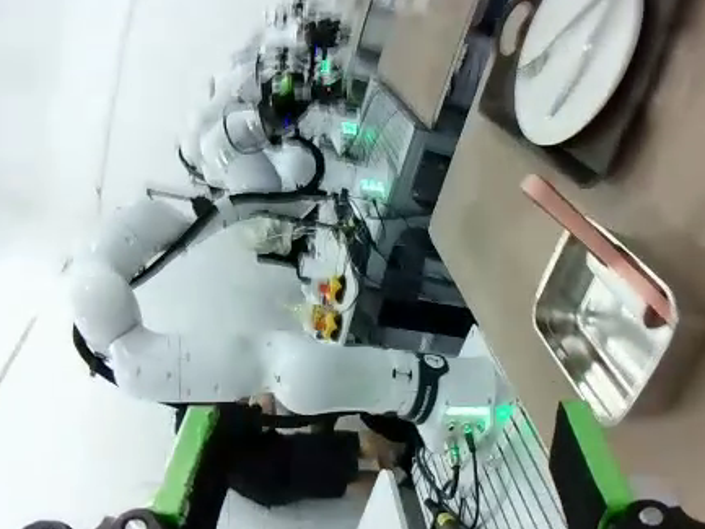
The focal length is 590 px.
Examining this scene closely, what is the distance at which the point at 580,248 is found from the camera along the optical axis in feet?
1.774

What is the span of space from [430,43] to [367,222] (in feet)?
2.259

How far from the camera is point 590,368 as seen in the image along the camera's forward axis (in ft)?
1.659

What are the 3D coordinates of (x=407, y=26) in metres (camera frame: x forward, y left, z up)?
(2.345, -0.221, 1.001)

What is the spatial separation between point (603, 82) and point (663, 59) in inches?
3.04

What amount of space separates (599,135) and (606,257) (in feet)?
0.716

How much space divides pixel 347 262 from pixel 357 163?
0.419m

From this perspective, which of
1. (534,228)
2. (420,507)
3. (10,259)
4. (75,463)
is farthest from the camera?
(10,259)

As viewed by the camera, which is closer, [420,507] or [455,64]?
[420,507]

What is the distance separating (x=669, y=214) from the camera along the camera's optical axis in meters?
0.471

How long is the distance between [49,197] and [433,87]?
3.942 m

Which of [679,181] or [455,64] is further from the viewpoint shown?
[455,64]

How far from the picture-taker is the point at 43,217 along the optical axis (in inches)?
182.94

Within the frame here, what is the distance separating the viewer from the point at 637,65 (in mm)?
544

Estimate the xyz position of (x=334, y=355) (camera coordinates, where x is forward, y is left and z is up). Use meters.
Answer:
(0.943, 0.030, -0.146)

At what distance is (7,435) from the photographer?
2.568 metres

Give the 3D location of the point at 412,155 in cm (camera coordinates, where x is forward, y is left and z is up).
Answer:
(194.8, -19.9, 36.5)

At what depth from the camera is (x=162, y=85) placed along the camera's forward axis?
14.205 ft

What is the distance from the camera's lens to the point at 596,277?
55.5cm

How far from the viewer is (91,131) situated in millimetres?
4400

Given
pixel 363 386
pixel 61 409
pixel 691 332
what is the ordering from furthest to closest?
pixel 61 409 → pixel 363 386 → pixel 691 332

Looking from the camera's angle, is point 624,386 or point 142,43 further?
point 142,43

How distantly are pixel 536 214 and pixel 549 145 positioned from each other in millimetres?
87
